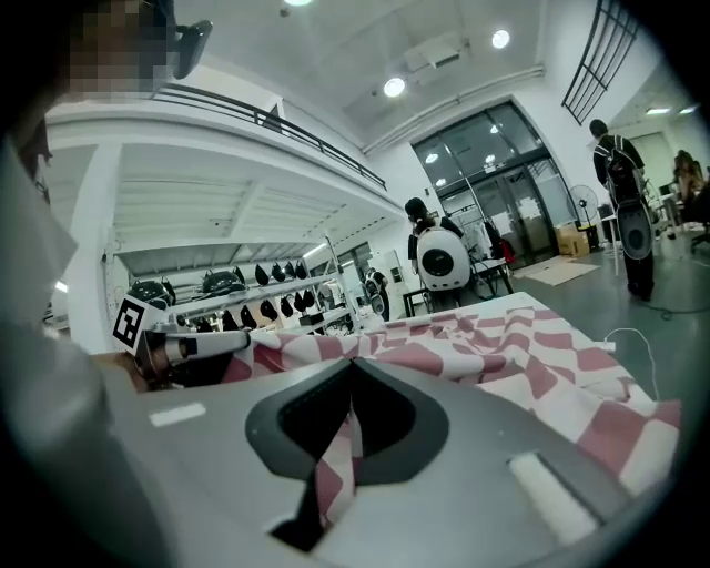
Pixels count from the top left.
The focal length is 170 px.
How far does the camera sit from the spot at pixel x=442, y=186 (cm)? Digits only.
412.3
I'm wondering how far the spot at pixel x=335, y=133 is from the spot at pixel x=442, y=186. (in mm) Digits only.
3284
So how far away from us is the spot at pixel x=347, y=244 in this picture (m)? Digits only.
5.912
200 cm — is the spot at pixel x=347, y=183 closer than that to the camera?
no
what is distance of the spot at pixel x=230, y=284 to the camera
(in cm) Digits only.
106.1
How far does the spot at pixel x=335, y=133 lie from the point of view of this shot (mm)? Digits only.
3640
